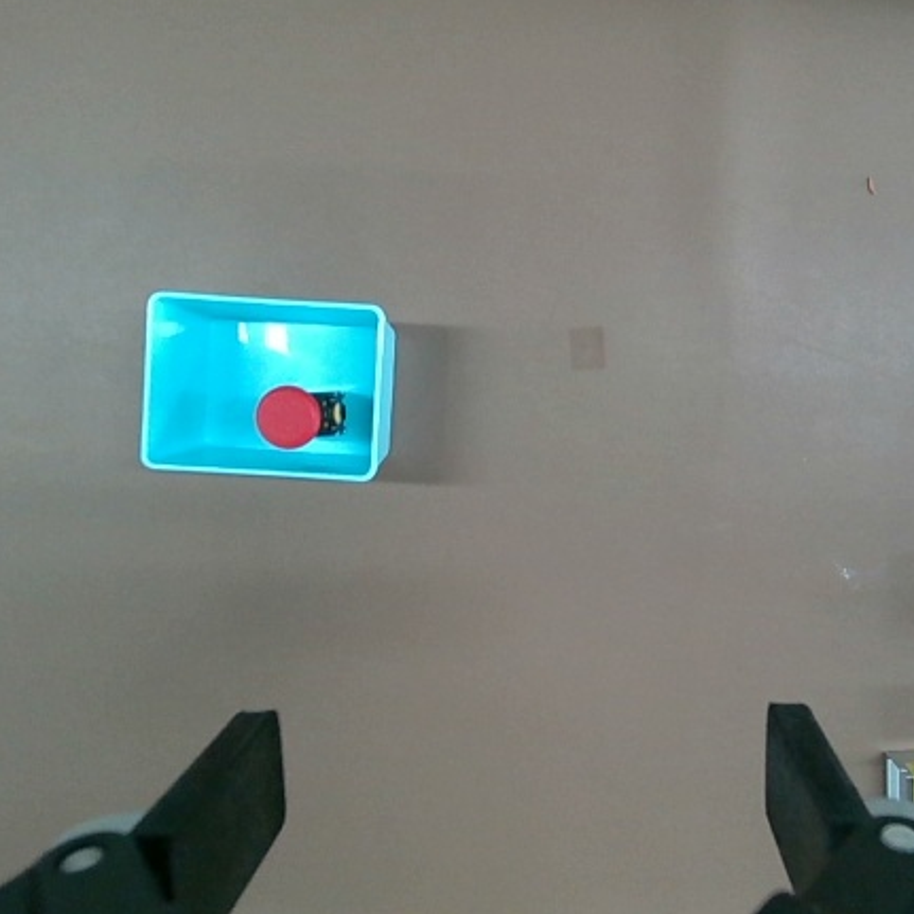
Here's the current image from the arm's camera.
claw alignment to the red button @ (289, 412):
16.6cm to the left, 3.6cm up
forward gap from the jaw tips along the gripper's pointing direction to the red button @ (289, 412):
33.3cm
